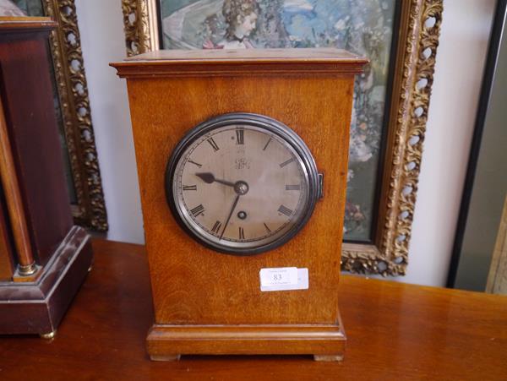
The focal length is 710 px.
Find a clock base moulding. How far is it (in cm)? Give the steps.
Location: (247, 340)
Edge pixels: (147, 341), (345, 340)
Size in the image = sqrt((345 - 147)**2 + (341 - 340)**2) = 198 px
True size ~ 20.9 cm
Depth = focal length * true size / size in the image = 710 * 20.9 / 198 = 74.9 cm
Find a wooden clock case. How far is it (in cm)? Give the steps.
Location: (213, 277)
Edge pixels: (241, 51), (246, 353)
Size in the image = sqrt((246 - 241)**2 + (353 - 51)**2) = 302 px
True size ~ 30.3 cm
Depth = focal length * true size / size in the image = 710 * 30.3 / 302 = 71.2 cm
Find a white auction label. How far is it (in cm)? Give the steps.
Location: (283, 279)
Edge pixels: (260, 280), (308, 278)
Size in the image = sqrt((308 - 260)**2 + (280 - 278)**2) = 48 px
True size ~ 4.9 cm
Depth = focal length * true size / size in the image = 710 * 4.9 / 48 = 72.5 cm
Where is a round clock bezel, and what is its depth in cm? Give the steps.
Location: (271, 129)
Edge pixels: (165, 182), (317, 171)
Size in the image = sqrt((317 - 165)**2 + (182 - 171)**2) = 152 px
True size ~ 14.6 cm
Depth = focal length * true size / size in the image = 710 * 14.6 / 152 = 68.2 cm
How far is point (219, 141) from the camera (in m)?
0.680
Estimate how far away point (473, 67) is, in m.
0.841
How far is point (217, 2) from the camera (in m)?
0.858
